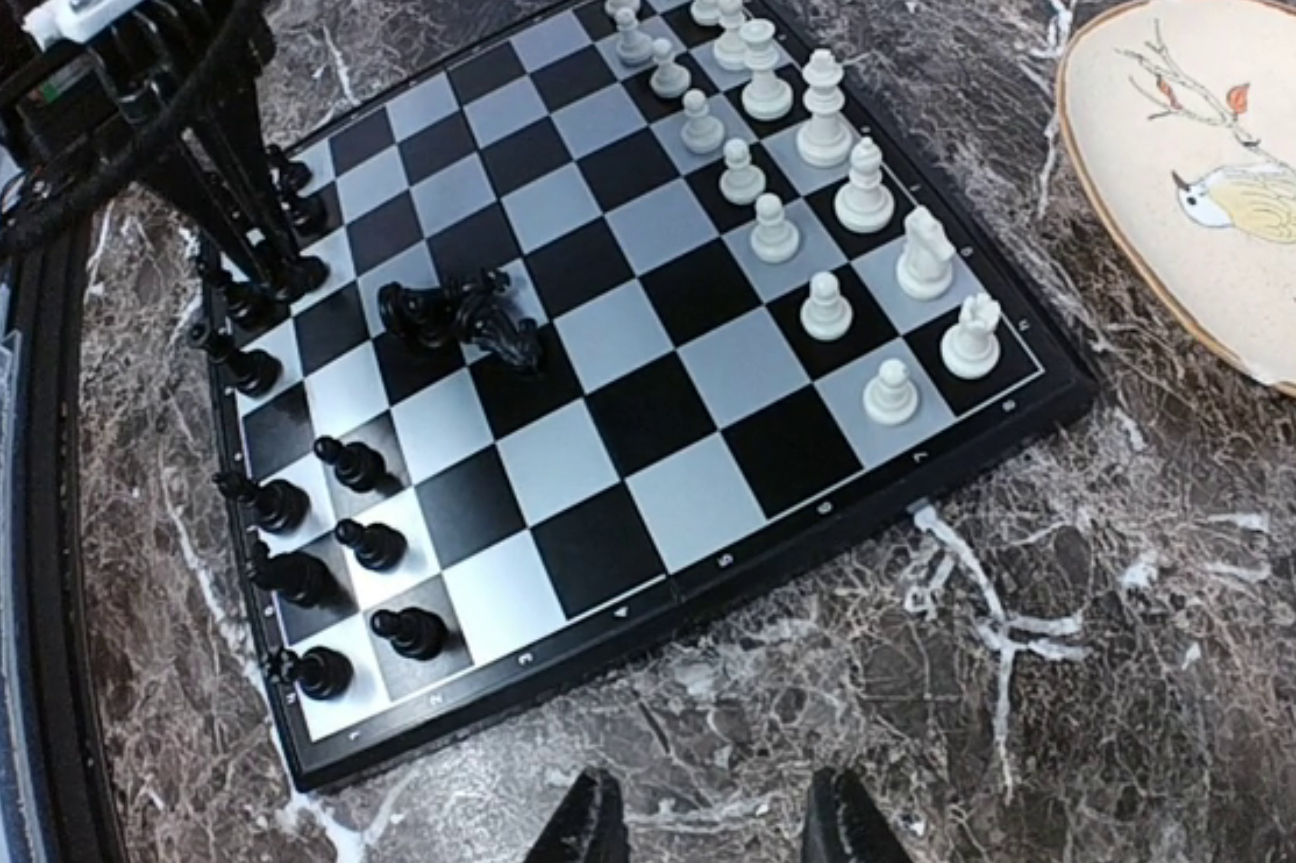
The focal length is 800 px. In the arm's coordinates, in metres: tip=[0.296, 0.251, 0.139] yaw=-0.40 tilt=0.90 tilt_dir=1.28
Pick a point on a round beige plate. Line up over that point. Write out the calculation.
Round beige plate: pixel (1287, 194)
Going straight down, the gripper lands at: (777, 776)
Gap right in the image ≈ 0.209 m
Gap up in the image ≈ 0.184 m
Image right, in the arm's axes = (cos(yaw), sin(yaw)) = (cos(-0.40), sin(-0.40)) = (0.921, -0.389)
Image up, in the arm's axes = (-sin(yaw), cos(yaw)) = (0.389, 0.921)
Move = gap right × image right + gap up × image up = 0.209 × (0.921, -0.389) + 0.184 × (0.389, 0.921) = (0.264, 0.088) m
Target = tip + move = (0.296, 0.251) + (0.264, 0.088) = (0.560, 0.339) m
Distance to move = √(0.264² + 0.088²) = 0.278 m
Lined up before the move (within 0.02 m)? 0.278 ≥ 0.02, so no
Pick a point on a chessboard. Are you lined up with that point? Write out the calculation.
Chessboard: pixel (689, 454)
Going straight down, the gripper lands at: (777, 776)
Gap right in the image ≈ -0.022 m
Gap up in the image ≈ 0.094 m
Image right, in the arm's axes = (cos(yaw), sin(yaw)) = (cos(-0.40), sin(-0.40)) = (0.921, -0.389)
Image up, in the arm's axes = (-sin(yaw), cos(yaw)) = (0.389, 0.921)
Move = gap right × image right + gap up × image up = -0.022 × (0.921, -0.389) + 0.094 × (0.389, 0.921) = (0.016, 0.095) m
Target = tip + move = (0.296, 0.251) + (0.016, 0.095) = (0.312, 0.346) m
Distance to move = √(0.016² + 0.095²) = 0.096 m
Lined up (within 0.02 m)? 0.096 ≥ 0.02, so no
